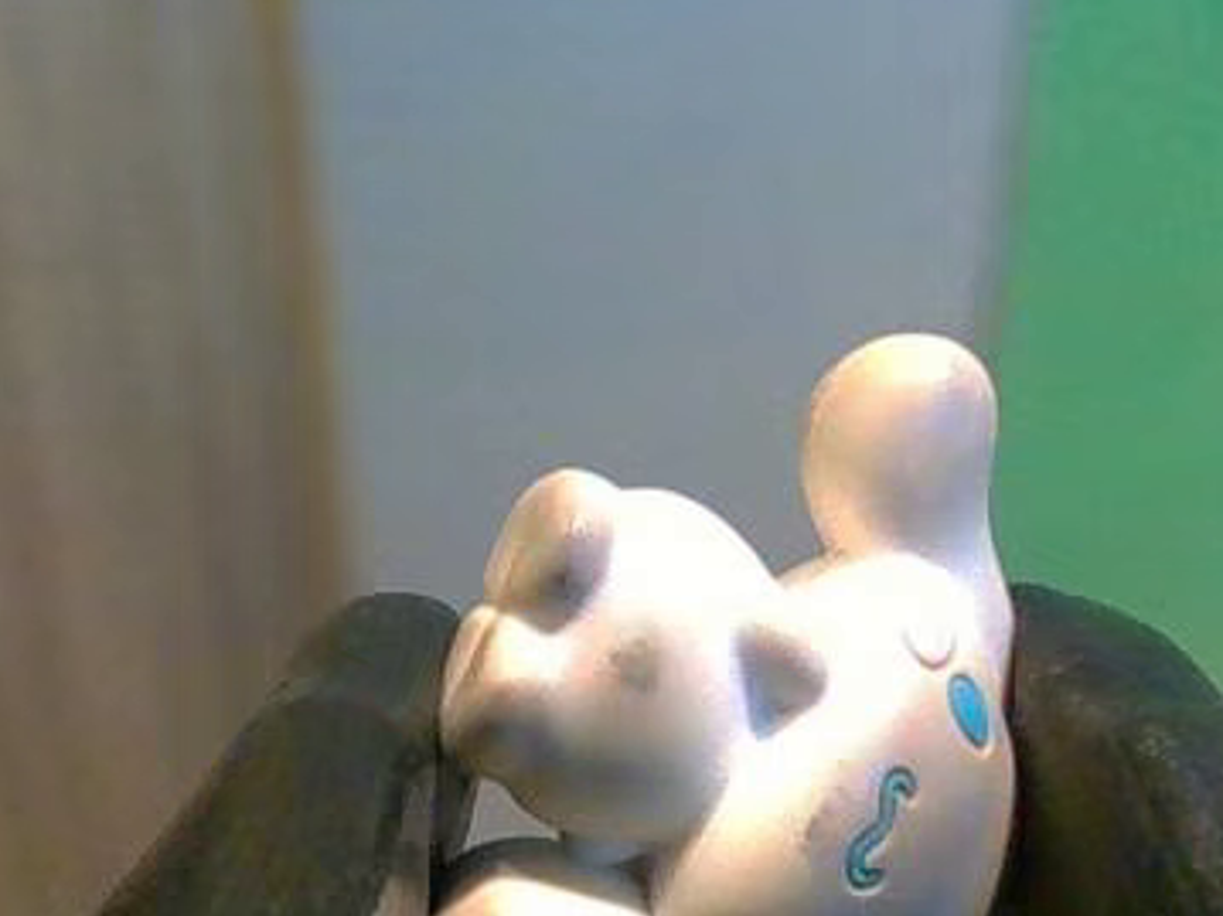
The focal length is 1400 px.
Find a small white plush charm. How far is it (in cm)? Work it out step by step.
Position in the image: (764, 754)
Edge pixels: (448, 682), (999, 712)
Size in the image = √((999 - 448)² + (712 - 682)²) = 552 px
Physical size ≈ 3.2 cm
Depth = focal length × physical size / size in the image = 1400 × 3.2 / 552 = 8.1 cm
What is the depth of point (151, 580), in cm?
82.7
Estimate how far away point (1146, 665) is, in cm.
8.1
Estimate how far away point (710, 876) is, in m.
0.078
